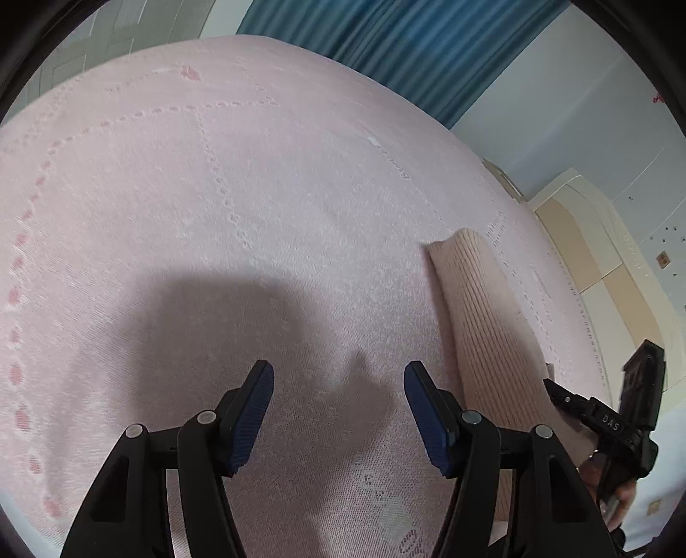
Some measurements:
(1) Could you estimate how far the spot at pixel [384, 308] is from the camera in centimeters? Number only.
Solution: 19.6
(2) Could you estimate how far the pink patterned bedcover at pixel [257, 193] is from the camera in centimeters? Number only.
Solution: 19.5
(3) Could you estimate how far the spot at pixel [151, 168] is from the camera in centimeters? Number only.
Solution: 15.3
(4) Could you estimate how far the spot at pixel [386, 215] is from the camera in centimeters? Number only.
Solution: 27.2
